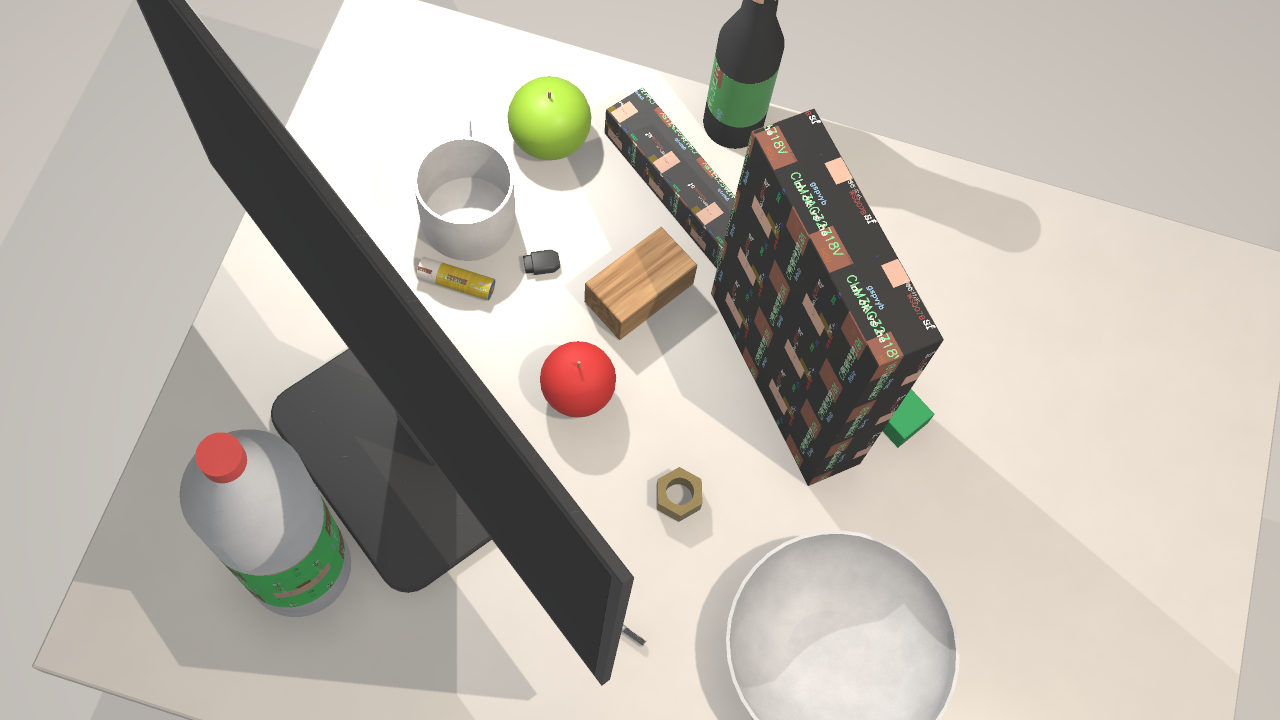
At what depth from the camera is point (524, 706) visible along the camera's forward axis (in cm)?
116.7

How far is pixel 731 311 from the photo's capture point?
1273 mm

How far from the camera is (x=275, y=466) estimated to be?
0.960 meters

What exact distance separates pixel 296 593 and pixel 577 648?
9.26 inches

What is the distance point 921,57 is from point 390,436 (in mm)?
1341

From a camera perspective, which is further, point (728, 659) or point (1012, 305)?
point (1012, 305)

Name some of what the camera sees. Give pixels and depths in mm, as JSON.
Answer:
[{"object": "nut", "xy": [685, 481], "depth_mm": 1233}, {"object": "bottle", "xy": [266, 521], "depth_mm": 960}]

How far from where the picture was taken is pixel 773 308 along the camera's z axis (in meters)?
1.154

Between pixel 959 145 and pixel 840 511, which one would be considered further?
pixel 959 145

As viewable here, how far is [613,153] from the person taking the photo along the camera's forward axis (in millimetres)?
1366

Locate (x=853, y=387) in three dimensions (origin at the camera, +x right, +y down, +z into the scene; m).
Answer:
(0.159, 0.020, 1.044)

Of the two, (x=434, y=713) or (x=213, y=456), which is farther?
(x=434, y=713)

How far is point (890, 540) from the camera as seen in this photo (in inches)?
48.74

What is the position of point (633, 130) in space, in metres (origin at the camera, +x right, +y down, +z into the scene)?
(-0.006, -0.217, 1.325)

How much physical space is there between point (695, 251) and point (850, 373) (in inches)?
13.03

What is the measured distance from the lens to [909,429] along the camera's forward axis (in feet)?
4.098

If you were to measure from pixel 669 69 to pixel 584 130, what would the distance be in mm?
938

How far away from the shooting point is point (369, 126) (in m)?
1.362
